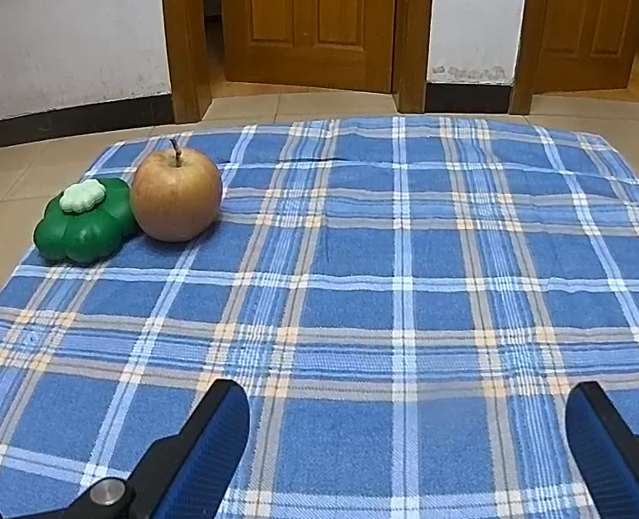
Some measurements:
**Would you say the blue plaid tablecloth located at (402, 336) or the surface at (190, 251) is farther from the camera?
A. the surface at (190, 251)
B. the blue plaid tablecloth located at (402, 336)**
A.

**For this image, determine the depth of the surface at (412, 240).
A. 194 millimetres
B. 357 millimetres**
B.

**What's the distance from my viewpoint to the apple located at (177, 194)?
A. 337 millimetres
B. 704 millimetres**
A.

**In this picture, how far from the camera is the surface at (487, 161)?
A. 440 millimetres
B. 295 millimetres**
A.

